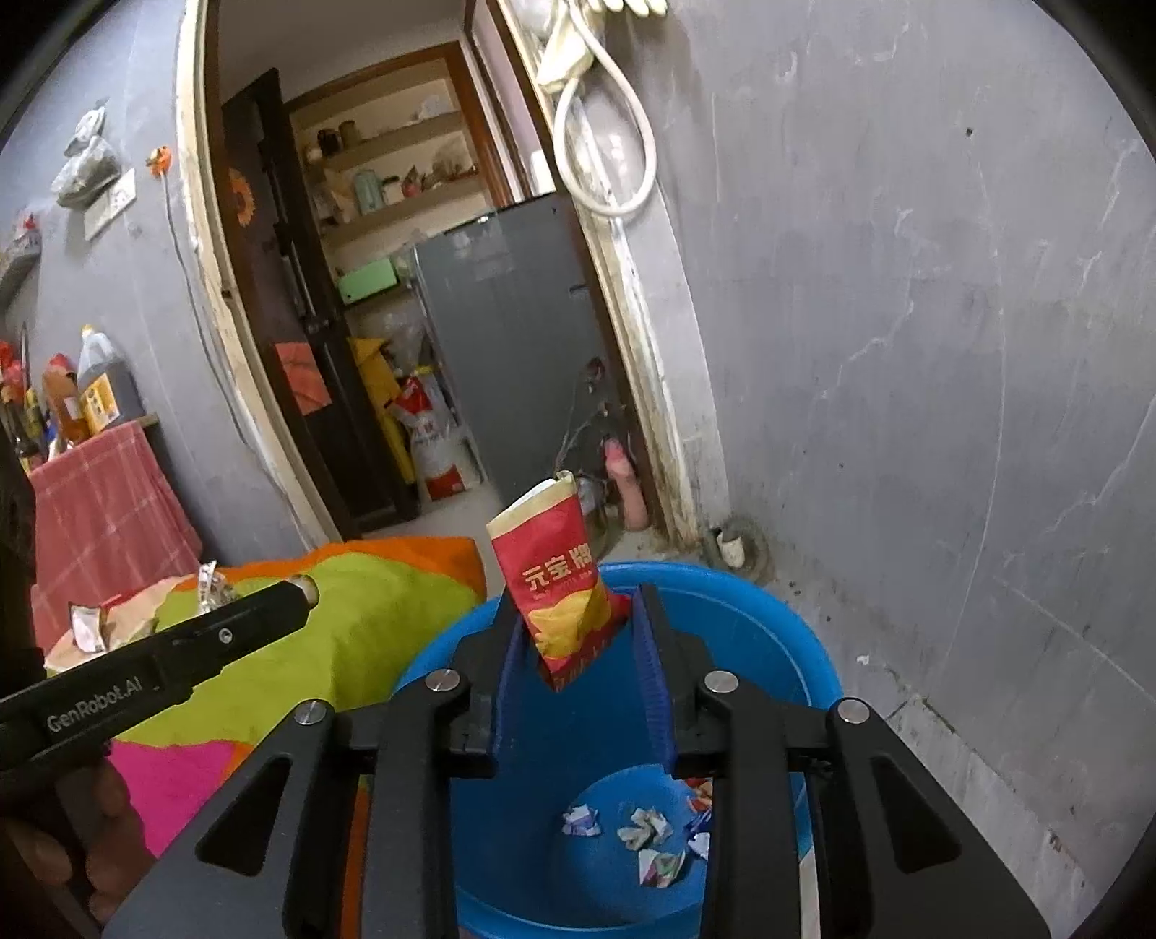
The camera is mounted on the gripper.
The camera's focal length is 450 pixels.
Operator: Thinking about the red packet seen at (x=568, y=607), would the blue container seen at (x=576, y=745) need to go farther away from the camera or closer to the camera to end up in the same spot?
Robot: closer
Operator: if the fingers only open to 1 centimetre, is the red packet seen at (x=568, y=607) too wide for them? Return a boolean.
Robot: True
